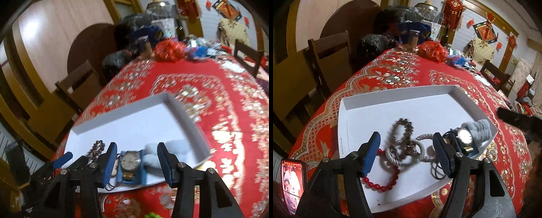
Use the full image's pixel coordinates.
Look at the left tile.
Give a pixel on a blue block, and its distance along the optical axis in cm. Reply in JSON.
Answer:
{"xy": [141, 176], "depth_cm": 14.8}

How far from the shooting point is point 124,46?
113.7 cm

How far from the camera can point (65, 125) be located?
703 millimetres

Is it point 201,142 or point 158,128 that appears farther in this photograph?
point 158,128

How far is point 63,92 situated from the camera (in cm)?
61.5

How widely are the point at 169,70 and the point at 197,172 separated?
48.0 cm

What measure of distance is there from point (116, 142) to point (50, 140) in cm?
70.5

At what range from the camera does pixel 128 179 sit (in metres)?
0.15

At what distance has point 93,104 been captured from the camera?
0.45 metres

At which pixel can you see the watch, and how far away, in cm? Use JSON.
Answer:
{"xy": [131, 161], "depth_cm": 16.7}

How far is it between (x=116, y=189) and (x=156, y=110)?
8.86 inches

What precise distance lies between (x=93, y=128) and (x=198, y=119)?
0.31 meters

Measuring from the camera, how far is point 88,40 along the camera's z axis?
0.82 metres

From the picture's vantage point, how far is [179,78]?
371 mm

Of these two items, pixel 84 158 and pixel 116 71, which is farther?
pixel 116 71

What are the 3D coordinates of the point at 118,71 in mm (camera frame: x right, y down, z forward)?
(-140, -399, 791)

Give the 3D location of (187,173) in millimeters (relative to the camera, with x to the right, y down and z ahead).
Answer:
(39, 41, 63)

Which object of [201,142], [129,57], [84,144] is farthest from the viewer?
[129,57]

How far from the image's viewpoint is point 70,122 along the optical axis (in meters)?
0.79
